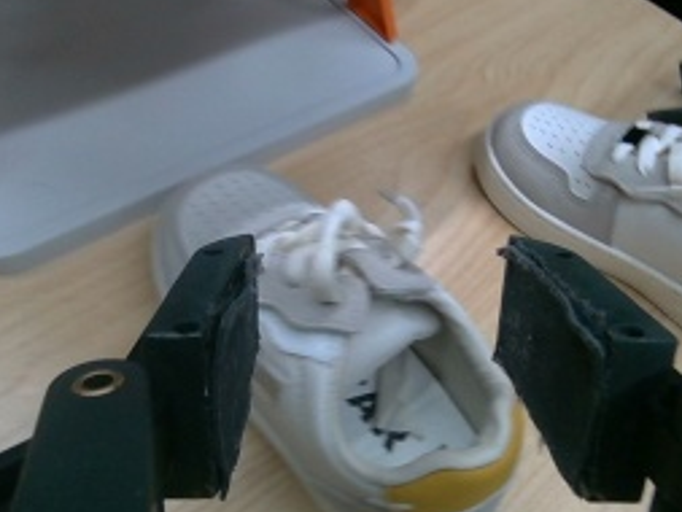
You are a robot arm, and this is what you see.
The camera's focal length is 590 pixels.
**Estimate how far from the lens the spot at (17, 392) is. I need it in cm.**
20.0 centimeters

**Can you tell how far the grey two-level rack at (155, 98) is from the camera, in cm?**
27.7 centimeters

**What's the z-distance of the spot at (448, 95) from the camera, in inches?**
12.8 inches

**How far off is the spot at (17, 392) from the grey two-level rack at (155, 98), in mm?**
148 millimeters

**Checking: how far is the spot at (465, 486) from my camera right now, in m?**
0.146 meters

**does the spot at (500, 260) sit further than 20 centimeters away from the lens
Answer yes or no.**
Yes

